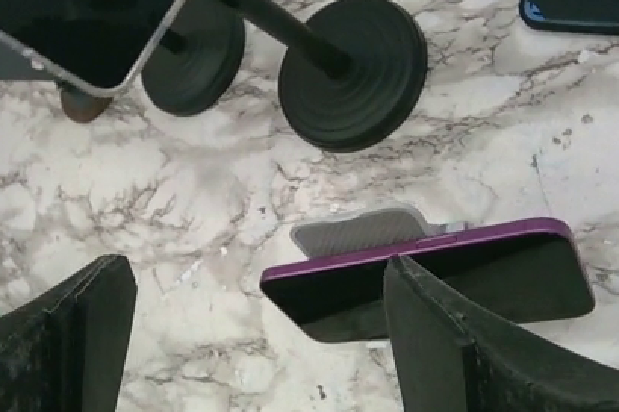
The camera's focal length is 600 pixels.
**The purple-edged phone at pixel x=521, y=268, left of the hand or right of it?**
For the purple-edged phone at pixel x=521, y=268, it's right.

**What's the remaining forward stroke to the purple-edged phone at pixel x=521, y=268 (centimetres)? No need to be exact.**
5 cm ahead.

